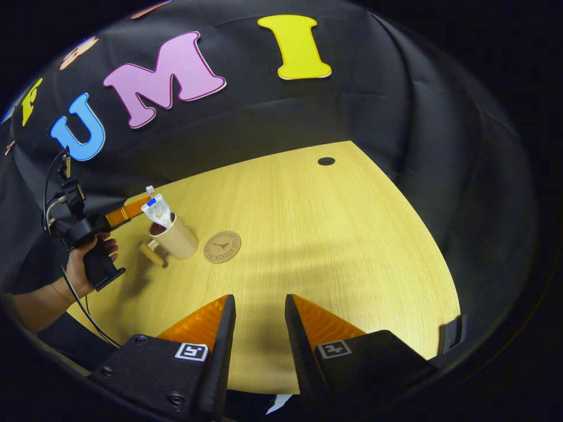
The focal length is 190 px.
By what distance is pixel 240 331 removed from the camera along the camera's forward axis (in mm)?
237

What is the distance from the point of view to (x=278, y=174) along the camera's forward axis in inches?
22.47

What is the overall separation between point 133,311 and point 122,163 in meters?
0.69

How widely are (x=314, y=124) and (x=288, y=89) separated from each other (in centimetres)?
17.0

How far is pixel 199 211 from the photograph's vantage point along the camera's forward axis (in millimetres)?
524

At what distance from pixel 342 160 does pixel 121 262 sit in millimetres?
815

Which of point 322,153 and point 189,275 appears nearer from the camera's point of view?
point 189,275

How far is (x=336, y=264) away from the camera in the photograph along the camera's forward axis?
299mm

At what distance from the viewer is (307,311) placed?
11.4 cm

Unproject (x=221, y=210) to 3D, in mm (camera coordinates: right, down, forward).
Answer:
(-163, -1, 500)

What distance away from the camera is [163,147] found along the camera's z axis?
591 millimetres

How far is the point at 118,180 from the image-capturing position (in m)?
0.64

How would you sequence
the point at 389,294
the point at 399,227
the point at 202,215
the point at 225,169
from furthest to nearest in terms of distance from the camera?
1. the point at 225,169
2. the point at 202,215
3. the point at 399,227
4. the point at 389,294

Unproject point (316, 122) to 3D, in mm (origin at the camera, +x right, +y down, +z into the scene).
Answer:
(135, -353, 593)

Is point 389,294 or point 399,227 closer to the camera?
point 389,294

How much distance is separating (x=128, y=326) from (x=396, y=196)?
724mm

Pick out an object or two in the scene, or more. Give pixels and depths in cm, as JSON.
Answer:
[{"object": "coaster", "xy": [221, 246], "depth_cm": 39.4}, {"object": "desktop", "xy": [319, 246], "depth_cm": 33.8}, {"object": "toothpaste", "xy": [159, 210], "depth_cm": 31.8}]

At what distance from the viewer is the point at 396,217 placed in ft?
1.11
